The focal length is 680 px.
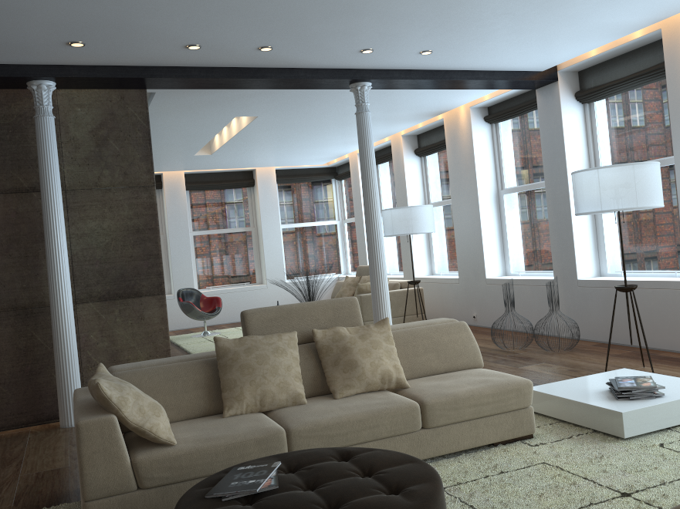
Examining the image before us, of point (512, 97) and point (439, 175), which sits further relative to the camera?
point (439, 175)

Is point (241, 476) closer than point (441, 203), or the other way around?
point (241, 476)

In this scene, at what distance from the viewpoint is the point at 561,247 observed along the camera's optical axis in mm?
7757

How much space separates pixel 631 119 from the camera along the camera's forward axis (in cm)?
710

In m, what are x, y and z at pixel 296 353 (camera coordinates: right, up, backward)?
(-0.26, -0.60, -4.14)

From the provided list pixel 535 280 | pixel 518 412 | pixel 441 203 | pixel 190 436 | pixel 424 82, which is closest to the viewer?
pixel 190 436

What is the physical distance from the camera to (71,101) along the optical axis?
6077 millimetres

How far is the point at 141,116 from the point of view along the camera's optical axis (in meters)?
6.30

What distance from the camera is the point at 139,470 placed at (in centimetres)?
328

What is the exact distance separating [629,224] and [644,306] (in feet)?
3.20

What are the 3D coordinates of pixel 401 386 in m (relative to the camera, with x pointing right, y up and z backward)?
(0.37, -0.80, -4.15)

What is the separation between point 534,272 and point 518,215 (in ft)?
2.63

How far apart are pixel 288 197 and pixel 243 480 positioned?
38.5ft

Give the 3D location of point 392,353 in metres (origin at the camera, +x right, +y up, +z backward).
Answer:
(0.33, -0.62, -4.27)

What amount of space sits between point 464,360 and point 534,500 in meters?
1.44

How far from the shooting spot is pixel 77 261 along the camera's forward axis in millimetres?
6065

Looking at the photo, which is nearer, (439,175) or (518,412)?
(518,412)

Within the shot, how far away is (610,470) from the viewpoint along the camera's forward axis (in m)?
3.48

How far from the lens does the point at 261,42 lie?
5526 mm

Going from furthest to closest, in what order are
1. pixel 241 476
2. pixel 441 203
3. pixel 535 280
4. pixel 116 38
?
1. pixel 441 203
2. pixel 535 280
3. pixel 116 38
4. pixel 241 476

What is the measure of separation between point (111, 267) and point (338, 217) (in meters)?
8.79

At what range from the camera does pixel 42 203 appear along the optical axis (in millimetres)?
5733

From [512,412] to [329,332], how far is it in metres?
1.20
